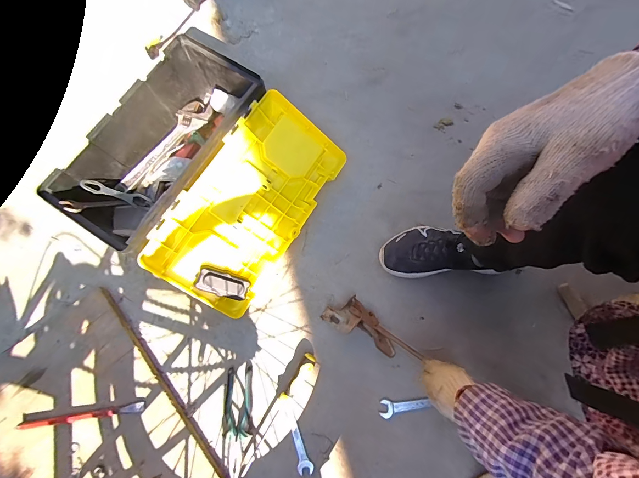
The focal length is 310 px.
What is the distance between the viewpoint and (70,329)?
2.153ft

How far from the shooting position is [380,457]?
601mm

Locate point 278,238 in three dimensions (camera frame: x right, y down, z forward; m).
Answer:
(-0.091, -0.002, 0.691)

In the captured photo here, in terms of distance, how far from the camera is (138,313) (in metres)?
0.68

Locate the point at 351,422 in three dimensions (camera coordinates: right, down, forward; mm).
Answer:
(63, 366, 619)

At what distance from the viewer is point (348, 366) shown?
64.9cm

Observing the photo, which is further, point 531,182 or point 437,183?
point 437,183

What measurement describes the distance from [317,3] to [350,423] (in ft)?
3.53

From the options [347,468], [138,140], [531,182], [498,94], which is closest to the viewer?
[531,182]

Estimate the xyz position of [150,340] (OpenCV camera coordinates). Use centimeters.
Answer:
(-36.4, 21.8, 66.7)

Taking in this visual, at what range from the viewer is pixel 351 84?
2.667 feet

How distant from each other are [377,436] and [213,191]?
59.4cm

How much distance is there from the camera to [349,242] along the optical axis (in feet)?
2.35

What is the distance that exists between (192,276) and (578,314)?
810 mm

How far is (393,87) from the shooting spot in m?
0.81

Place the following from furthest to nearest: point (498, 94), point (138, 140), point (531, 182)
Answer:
point (498, 94) > point (138, 140) > point (531, 182)

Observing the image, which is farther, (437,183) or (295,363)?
(437,183)

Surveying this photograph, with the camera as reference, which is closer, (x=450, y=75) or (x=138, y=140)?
(x=138, y=140)

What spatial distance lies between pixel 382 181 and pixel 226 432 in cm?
62.9

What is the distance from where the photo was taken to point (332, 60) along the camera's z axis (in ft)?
2.72

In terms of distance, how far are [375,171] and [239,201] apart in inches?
12.95

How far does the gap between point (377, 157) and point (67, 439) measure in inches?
34.68

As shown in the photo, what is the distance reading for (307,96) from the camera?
2.602 ft
